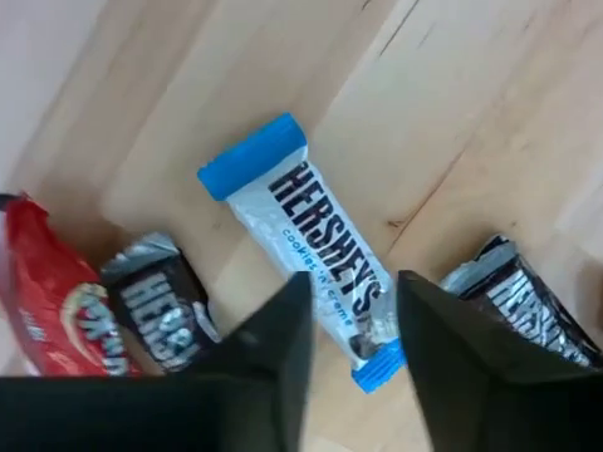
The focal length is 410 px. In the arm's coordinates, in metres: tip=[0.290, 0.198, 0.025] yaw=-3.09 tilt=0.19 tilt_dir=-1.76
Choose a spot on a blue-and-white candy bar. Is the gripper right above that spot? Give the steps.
Blue-and-white candy bar: pixel (302, 239)
Spot straight below the gripper: (357, 275)
Gap right in the picture ≈ -0.016 m
Gap up in the picture ≈ 0.012 m
Picture right, in the arm's axes = (cos(yaw), sin(yaw)) = (cos(-3.09), sin(-3.09)) = (-0.999, -0.052)
Picture up, in the arm's axes = (-sin(yaw), cos(yaw)) = (0.052, -0.999)
Move = gap right × picture right + gap up × picture up = -0.016 × (-0.999, -0.052) + 0.012 × (0.052, -0.999) = (0.017, -0.011) m
Goal = tip + move = (0.290, 0.198) + (0.017, -0.011) = (0.307, 0.187) m
Length of the move = √(0.017² + (-0.011)²) = 0.02025 m
Lined up (within 0.02 m)? 0.02025 ≥ 0.02, so no
